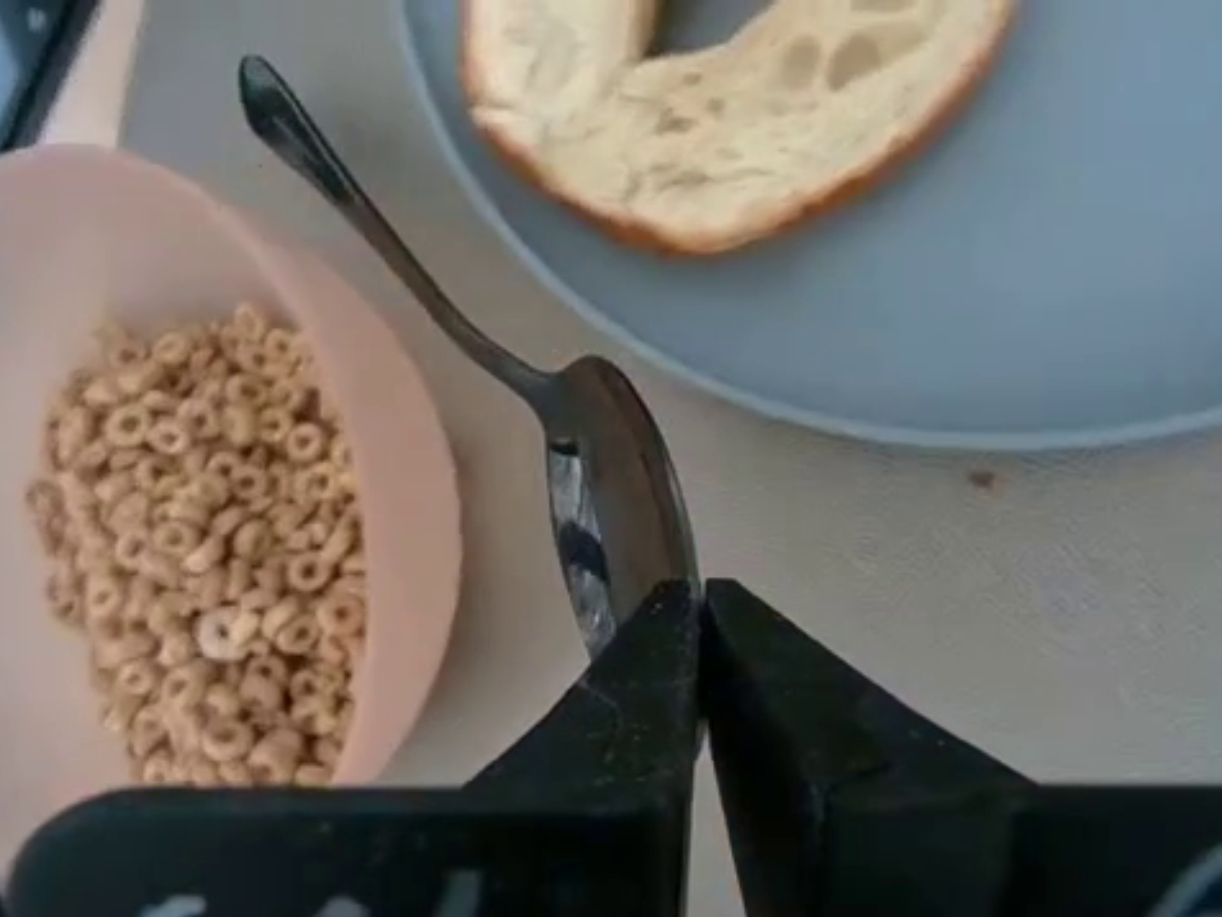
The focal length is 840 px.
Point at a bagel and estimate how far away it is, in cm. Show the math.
Pixel: (709, 142)
Edge pixels: (478, 127), (938, 127)
Size in the image = 938 - 478 = 460 px
Real size ≈ 9.3 cm
Distance = focal length * real size / size in the image = 840 * 9.3 / 460 = 17.0 cm
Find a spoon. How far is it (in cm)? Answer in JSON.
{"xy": [622, 538], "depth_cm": 12.5}
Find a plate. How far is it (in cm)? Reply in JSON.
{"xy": [1148, 260], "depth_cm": 15.0}
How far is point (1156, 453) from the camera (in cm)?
15.9
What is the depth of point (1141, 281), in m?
0.15
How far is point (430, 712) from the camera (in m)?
0.23
